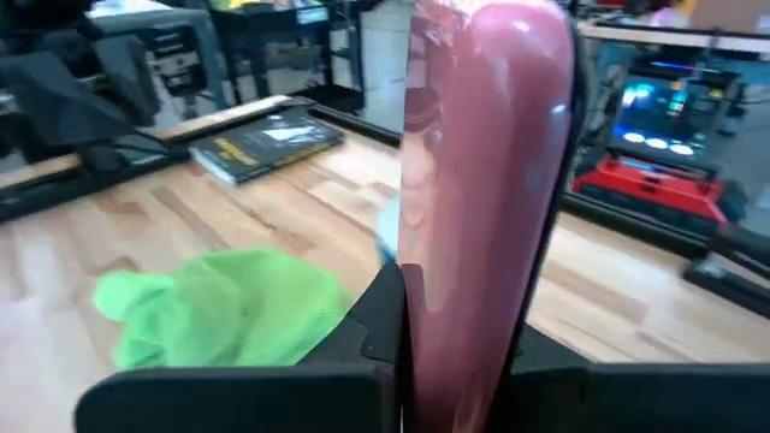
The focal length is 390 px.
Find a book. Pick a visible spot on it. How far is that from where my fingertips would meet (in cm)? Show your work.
Where the fingertips would meet: at (421, 285), depth: about 10.9 cm
Book: at (247, 150), depth: about 63.1 cm
Ahead = object depth - fingertip depth = 63.1 - 10.9 = 52.2 cm
Right of the fingertips: about -22.9 cm
Down from the fingertips: about -12.7 cm
Distance = sqrt(ahead^2 + right^2 + down^2) = sqrt(52.2^2 + (-22.9)^2 + (-12.7)^2) = 58.4 cm
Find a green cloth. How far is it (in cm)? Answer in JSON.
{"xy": [244, 308], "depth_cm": 35.0}
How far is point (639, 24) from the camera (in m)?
2.076
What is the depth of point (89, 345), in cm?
34.0
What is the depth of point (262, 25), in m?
2.349
